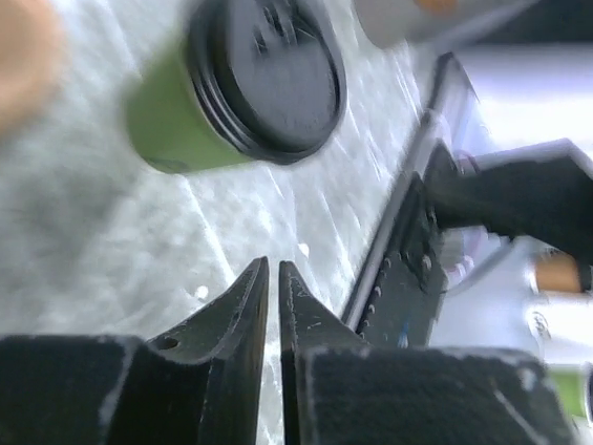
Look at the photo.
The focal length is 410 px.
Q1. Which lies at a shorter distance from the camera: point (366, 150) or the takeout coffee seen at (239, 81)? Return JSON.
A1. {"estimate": "takeout coffee seen at (239, 81)"}

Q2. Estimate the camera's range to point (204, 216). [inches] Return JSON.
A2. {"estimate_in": 11.1}

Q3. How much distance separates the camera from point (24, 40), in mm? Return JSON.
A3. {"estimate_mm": 154}

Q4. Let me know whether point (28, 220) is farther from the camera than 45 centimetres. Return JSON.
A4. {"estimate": false}

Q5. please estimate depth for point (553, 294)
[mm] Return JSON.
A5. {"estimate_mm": 794}

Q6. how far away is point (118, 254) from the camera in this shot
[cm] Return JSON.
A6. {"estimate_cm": 23.5}

